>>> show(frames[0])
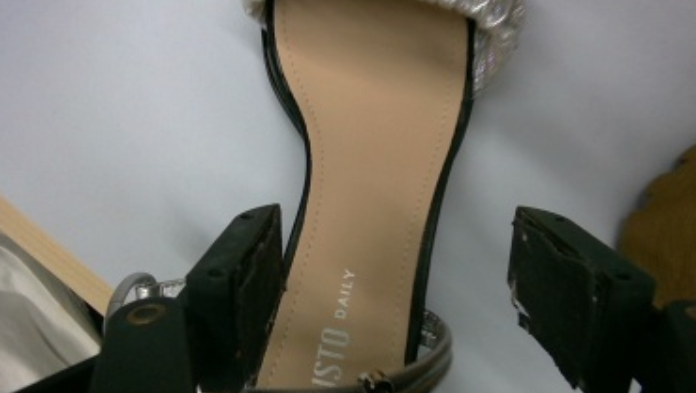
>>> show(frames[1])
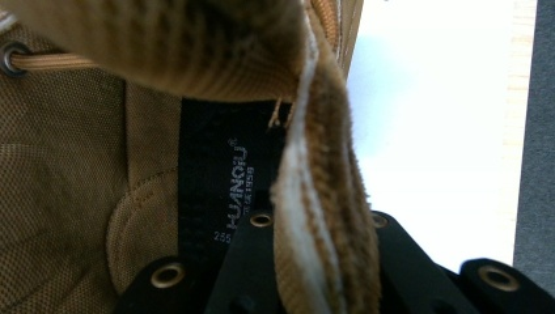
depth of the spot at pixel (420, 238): 0.357 m
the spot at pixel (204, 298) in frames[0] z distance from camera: 0.069 m
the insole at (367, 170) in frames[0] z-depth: 0.149 m
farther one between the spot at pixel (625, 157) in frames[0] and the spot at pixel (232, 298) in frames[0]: the spot at pixel (625, 157) in frames[0]
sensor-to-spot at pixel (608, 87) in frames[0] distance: 0.163 m
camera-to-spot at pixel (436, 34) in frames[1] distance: 0.336 m
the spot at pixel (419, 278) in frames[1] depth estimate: 0.060 m
